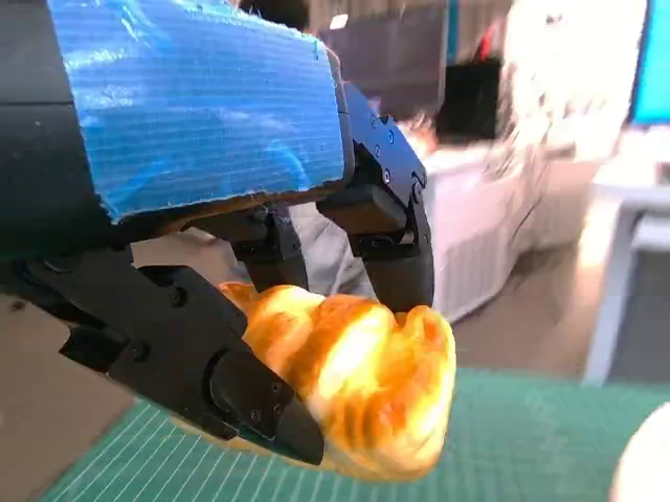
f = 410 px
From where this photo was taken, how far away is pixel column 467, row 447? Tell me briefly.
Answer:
Roughly 9.3 inches from the viewpoint.
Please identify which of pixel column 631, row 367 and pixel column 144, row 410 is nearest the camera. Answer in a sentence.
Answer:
That's pixel column 144, row 410.
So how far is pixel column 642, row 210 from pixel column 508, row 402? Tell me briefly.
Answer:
Roughly 29.5 inches.
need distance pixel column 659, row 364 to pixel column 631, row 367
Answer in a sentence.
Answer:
It's about 2.0 inches.
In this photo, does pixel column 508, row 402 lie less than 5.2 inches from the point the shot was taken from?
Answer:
No.
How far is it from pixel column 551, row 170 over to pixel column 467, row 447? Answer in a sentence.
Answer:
I get 85.3 inches.
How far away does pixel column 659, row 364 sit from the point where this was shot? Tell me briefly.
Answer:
Looks like 35.1 inches.
